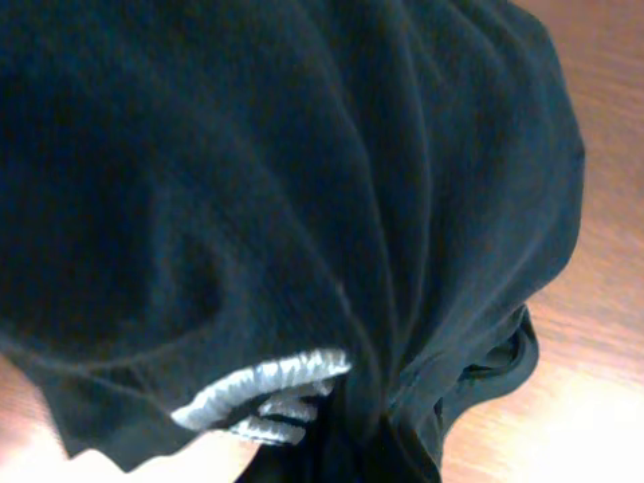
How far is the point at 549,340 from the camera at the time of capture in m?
0.303

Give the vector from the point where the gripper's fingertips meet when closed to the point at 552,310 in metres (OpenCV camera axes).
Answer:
(0.160, 0.015, 0.206)

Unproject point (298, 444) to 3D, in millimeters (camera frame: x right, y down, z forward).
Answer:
(-3, 30, 64)

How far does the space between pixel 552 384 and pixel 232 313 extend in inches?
12.03

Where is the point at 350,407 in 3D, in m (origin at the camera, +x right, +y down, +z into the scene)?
(0.005, 0.028, 0.074)

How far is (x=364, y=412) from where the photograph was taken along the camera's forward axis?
7.3 cm

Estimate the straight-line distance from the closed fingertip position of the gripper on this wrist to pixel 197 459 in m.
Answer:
0.333

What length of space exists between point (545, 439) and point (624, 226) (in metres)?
0.163

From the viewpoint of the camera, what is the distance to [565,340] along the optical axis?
30.1cm

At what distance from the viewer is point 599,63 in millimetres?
279

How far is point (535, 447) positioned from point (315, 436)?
0.317 m

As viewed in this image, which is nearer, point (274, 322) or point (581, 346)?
point (274, 322)

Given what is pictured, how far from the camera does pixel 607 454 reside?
0.996ft

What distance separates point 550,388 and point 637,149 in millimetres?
175

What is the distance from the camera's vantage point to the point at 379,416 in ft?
0.233

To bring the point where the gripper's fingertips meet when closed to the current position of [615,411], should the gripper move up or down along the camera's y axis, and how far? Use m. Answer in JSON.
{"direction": "down", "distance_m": 0.087}

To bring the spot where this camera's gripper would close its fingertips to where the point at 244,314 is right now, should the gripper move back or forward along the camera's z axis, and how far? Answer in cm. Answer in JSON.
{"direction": "back", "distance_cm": 1.8}

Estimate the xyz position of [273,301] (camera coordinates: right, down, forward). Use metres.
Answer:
(-0.009, 0.011, 0.077)

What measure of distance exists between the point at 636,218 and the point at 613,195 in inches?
0.85

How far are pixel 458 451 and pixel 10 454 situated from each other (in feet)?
1.346

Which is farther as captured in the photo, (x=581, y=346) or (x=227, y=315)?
(x=581, y=346)

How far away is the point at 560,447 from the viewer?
1.016 feet

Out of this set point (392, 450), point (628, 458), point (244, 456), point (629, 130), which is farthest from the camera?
point (244, 456)

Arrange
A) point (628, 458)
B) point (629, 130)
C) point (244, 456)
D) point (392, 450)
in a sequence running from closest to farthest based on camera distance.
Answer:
point (392, 450), point (629, 130), point (628, 458), point (244, 456)

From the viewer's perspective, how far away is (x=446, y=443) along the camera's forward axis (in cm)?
32.6

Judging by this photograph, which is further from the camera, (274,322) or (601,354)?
(601,354)

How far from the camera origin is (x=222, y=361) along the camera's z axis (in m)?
0.077
